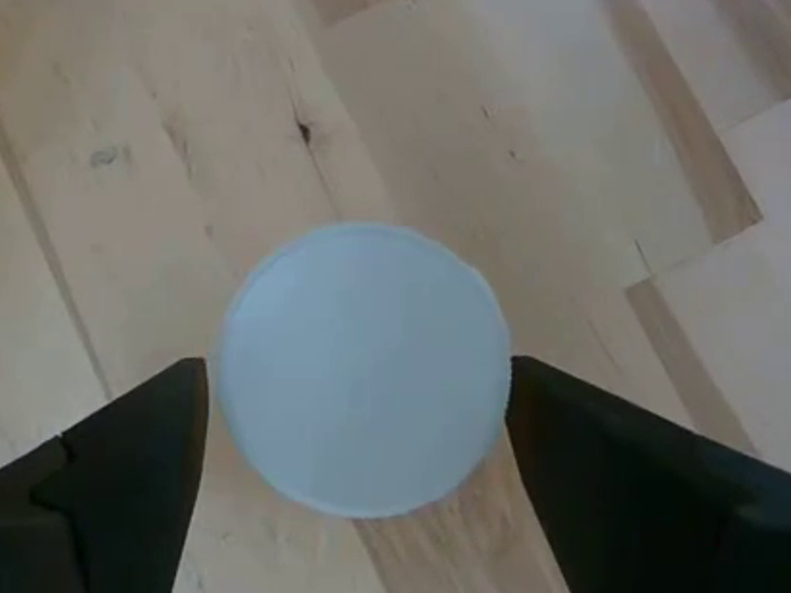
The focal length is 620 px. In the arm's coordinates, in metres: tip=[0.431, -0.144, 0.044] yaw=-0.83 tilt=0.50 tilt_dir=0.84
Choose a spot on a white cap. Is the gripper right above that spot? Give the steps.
White cap: at (362, 370)
Spot straight below the gripper: (365, 378)
Error right in the image ≈ -0.001 m
Error up in the image ≈ 0.002 m
Image right, in the arm's axes = (cos(yaw), sin(yaw)) = (cos(-0.83), sin(-0.83)) = (0.675, -0.738)
Image up, in the arm's axes = (-sin(yaw), cos(yaw)) = (0.738, 0.675)
Move = error right × image right + error up × image up = -0.001 × (0.675, -0.738) + 0.002 × (0.738, 0.675) = (0.001, 0.002) m
New position = tip + move = (0.431, -0.144) + (0.001, 0.002) = (0.432, -0.142) m
Length of the move = √(0.001² + 0.002²) = 0.002 m
Lined up (within 0.02 m)? 0.002 < 0.02, so yes
